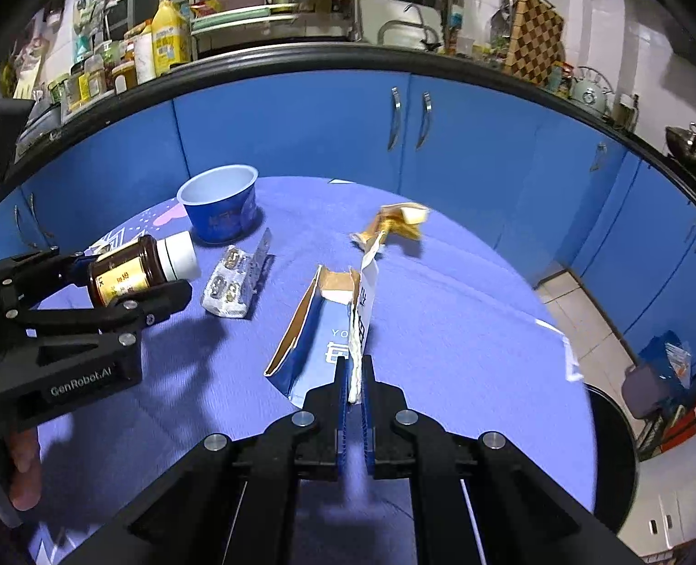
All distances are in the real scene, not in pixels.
From point (317, 100) to point (447, 91) it is 238 millimetres.
Along the camera's viewing axis, point (396, 468) is 61 millimetres out.
Point (514, 402) lies at roughly 153 millimetres from the camera.
The distance between the lens and point (373, 86) is 366 millimetres.
The 3D distance between point (396, 468) and point (145, 272) comes to 142 millimetres.
Measured in 3D, the distance from point (373, 86) to point (443, 394) is 436 millimetres.
From the viewpoint of this photo, point (145, 272) is 118 millimetres away.
